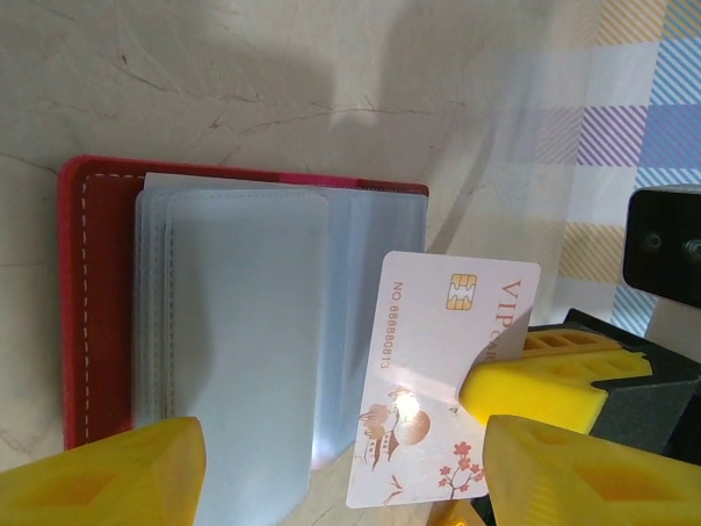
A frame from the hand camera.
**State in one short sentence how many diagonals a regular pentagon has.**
A regular pentagon has five diagonals.

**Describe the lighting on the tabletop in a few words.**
Fairly bright, with soft shadows

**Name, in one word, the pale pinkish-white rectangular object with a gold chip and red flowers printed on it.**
Card

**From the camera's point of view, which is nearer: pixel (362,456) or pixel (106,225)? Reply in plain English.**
Looking at pixel (362,456) and pixel (106,225), the camera sits closer to pixel (106,225).

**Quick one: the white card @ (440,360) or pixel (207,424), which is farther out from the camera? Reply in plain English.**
As for pixel (207,424) and the white card @ (440,360), the farther away is the white card @ (440,360).

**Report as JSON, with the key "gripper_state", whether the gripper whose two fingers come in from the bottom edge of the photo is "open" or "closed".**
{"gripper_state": "open"}

